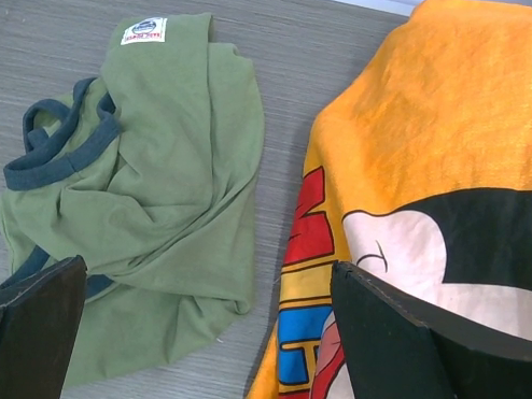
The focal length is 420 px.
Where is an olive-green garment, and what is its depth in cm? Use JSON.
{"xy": [134, 177], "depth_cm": 33.0}
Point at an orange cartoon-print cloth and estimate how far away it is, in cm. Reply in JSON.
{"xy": [443, 128], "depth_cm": 26.3}
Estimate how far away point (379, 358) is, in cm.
10.5
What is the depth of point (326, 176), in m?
0.33
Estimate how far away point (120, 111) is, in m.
0.36
